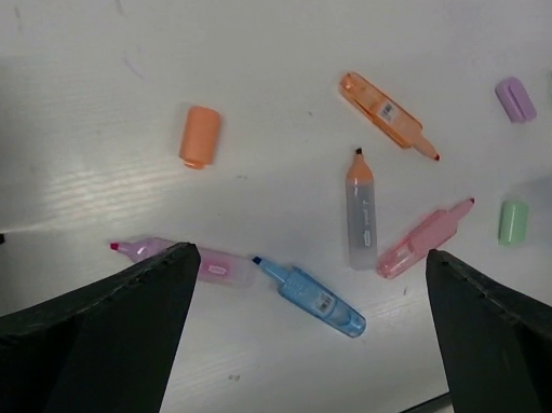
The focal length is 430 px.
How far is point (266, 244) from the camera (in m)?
0.34
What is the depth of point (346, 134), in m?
0.36
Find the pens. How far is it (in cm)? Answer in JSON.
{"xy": [359, 210], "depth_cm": 35.8}
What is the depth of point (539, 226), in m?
0.43
